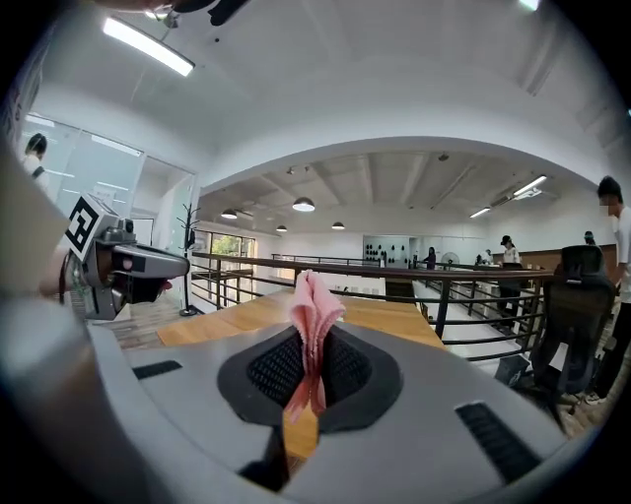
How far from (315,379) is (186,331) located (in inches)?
23.66

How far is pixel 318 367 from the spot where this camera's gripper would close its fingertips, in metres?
0.036

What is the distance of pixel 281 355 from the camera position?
0.072 meters

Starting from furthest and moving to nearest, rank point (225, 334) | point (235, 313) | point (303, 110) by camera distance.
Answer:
point (303, 110) > point (235, 313) > point (225, 334)

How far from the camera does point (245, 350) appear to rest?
61 millimetres

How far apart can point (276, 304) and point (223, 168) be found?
7.724 ft

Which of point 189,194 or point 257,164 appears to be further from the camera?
point 189,194

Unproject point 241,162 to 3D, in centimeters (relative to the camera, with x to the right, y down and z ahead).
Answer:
(-106.2, -121.4, 181.8)

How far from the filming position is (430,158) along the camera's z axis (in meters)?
2.614

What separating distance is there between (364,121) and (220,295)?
9.063 ft

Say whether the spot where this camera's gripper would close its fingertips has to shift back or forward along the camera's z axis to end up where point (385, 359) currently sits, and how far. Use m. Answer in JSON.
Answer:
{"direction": "back", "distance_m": 0.053}

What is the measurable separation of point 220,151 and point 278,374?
3.283 metres

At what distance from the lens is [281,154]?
4.988ft

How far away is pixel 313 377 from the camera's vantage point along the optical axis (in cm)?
8.7

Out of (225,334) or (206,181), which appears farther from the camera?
(206,181)

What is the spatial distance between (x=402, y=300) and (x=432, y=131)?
1.487m

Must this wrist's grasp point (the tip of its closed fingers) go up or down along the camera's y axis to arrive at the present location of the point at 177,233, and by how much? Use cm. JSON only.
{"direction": "up", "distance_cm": 29.0}

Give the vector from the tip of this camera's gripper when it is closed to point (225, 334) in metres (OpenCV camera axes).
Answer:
(-0.322, 0.258, 0.344)

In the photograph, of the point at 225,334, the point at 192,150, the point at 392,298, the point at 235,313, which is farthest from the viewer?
the point at 192,150

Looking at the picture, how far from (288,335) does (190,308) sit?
2.880m

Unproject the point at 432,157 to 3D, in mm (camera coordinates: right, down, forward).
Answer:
(2584, -2046, 2526)

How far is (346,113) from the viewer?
1259mm

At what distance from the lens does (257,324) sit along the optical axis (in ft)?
1.858

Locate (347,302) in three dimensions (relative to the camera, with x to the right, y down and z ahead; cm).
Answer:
(20.3, 35.1, 92.8)

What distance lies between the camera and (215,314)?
0.581 m

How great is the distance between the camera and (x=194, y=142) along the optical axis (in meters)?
1.793

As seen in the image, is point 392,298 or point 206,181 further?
point 206,181
